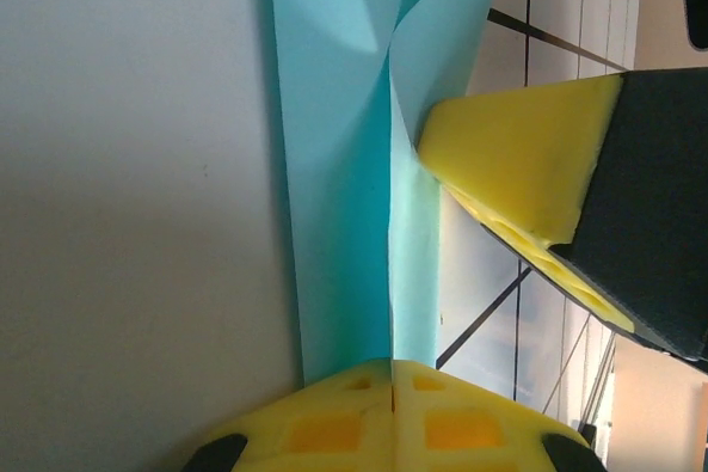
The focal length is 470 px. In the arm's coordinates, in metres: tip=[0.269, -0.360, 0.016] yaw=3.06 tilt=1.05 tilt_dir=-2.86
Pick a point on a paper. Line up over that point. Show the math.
Paper: pixel (380, 5)
Spot straight below the gripper: (348, 372)
Error right in the picture ≈ 0.000 m
Error up in the picture ≈ 0.072 m
Picture right, in the arm's axes = (cos(yaw), sin(yaw)) = (cos(3.06), sin(3.06)) = (-0.997, 0.082)
Picture up, in the arm's axes = (-sin(yaw), cos(yaw)) = (-0.082, -0.997)
Move = error right × picture right + error up × picture up = 0.000 × (-0.997, 0.082) + 0.072 × (-0.082, -0.997) = (-0.006, -0.072) m
New position = tip + move = (0.269, -0.360) + (-0.006, -0.072) = (0.263, -0.432) m
Length of the move = √((-0.006)² + (-0.072)²) = 0.072 m
Lined up before the move (within 0.02 m)? 0.072 ≥ 0.02, so no
